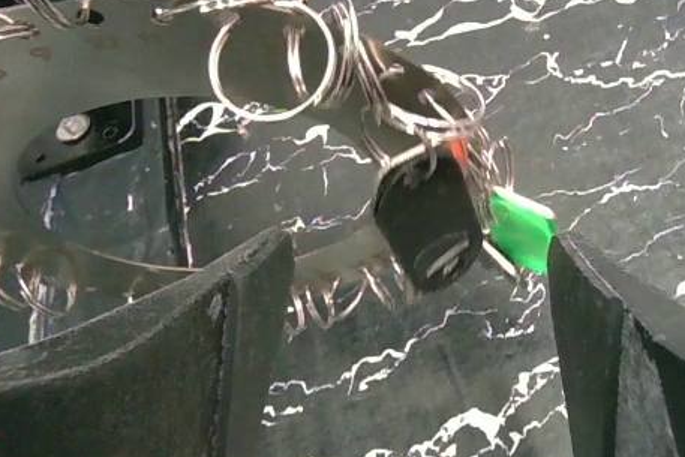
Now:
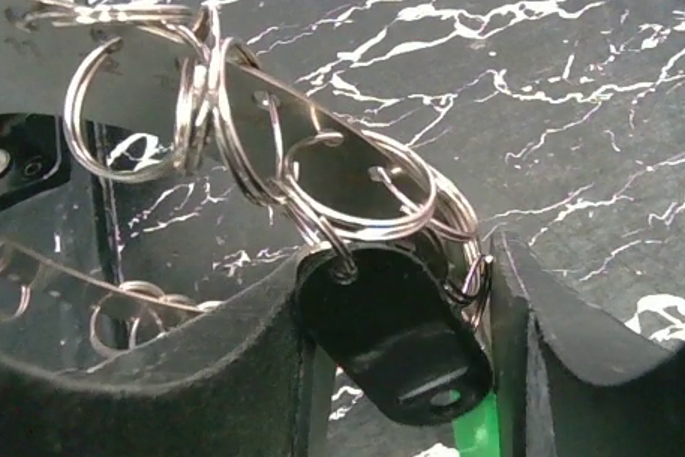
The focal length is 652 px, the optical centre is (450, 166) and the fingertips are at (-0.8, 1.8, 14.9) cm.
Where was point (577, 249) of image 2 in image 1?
[619, 231]
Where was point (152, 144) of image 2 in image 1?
[217, 113]
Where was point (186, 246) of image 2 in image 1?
[246, 210]
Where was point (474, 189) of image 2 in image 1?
[521, 168]
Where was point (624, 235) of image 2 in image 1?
[667, 220]
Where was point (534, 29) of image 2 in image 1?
[589, 13]
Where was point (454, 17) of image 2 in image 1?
out of view
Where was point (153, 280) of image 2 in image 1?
[214, 242]
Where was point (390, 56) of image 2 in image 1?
[446, 36]
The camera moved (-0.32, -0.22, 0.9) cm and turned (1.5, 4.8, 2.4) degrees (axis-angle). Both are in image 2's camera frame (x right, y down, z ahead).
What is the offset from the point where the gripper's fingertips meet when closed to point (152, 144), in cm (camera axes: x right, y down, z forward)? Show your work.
Same point in image 1: (217, 113)
Lens distortion: small
Without the rotation = (217, 113) rotated by (-1.5, -4.8, -2.4) degrees = (152, 140)
Shift in y = 140 - 144 = -4 px, too small to triangulate
Depth by eye ≈ 34.1 cm
Right of the camera = (x - centre x) · depth / focal length = (152 - 450) · 34.1 / 652 = -15.6 cm
Down from the camera = (y - centre y) · depth / focal length = (144 - 166) · 34.1 / 652 = -1.2 cm
From the fingertips = (right, down, depth) - fingertips = (-15.6, -1.2, 34.1) - (-0.8, 1.8, 14.9) = (-14.8, -3.0, 19.2) cm
Between the fingers? no
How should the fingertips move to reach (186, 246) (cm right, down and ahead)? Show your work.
Same point in image 1: (246, 210)
Lens distortion: small
Without the rotation = (246, 210) rotated by (-1.5, -4.8, -2.4) degrees = (186, 239)
Shift in y = 239 - 246 = -7 px, too small to triangulate
Depth by eye ≈ 30.1 cm
Right of the camera = (x - centre x) · depth / focal length = (186 - 450) · 30.1 / 652 = -12.2 cm
Down from the camera = (y - centre y) · depth / focal length = (246 - 166) · 30.1 / 652 = 3.7 cm
From the fingertips = (right, down, depth) - fingertips = (-12.2, 3.7, 30.1) - (-0.8, 1.8, 14.9) = (-11.4, 1.9, 15.2) cm
Between the fingers? no
